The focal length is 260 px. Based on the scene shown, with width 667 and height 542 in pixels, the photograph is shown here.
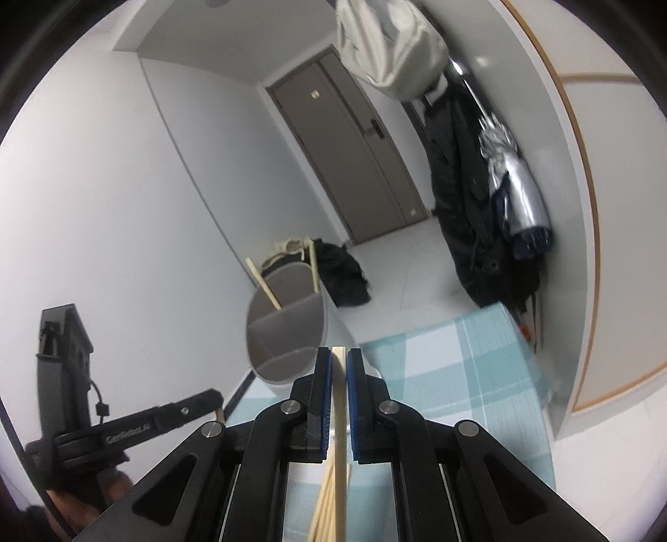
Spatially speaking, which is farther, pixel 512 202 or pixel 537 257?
pixel 537 257

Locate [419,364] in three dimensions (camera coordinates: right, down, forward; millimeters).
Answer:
(100, 96, 305)

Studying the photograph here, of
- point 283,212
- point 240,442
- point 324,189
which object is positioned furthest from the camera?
point 324,189

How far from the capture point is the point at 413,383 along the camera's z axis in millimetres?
281

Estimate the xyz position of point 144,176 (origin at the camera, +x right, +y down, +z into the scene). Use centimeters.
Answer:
(-99.4, -57.2, 93.9)

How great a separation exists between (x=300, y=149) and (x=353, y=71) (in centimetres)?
223.9

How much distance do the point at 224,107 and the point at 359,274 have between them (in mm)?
1760

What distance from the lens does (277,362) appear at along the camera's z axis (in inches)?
9.97

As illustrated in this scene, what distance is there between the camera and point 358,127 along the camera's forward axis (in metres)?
2.084

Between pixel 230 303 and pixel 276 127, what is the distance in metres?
1.929

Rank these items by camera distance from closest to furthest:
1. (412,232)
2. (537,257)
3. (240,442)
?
(240,442) < (537,257) < (412,232)

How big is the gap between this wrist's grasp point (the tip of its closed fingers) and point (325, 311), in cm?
11.2

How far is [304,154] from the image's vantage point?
234.2 centimetres

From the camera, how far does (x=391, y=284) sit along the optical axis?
1543 mm

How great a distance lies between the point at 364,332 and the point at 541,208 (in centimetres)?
102.3

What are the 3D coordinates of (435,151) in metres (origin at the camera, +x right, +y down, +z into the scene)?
(0.156, -0.224, 0.359)

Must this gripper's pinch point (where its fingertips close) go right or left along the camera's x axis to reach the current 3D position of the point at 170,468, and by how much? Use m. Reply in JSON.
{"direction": "left", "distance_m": 0.046}

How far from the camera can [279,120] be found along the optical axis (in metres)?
2.185

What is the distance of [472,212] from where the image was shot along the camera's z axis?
1.251 ft

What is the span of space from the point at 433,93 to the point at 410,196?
81.40 inches

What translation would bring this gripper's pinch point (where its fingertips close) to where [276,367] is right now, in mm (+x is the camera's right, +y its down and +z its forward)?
(-66, 44, 120)

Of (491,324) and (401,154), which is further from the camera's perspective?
(401,154)

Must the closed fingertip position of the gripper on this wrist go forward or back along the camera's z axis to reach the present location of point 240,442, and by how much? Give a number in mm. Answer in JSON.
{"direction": "back", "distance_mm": 65}

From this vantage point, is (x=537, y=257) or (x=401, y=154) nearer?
(x=537, y=257)

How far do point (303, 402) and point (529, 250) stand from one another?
1.259 ft

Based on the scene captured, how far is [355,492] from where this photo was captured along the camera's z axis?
18.6 centimetres

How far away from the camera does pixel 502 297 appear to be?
0.412 m
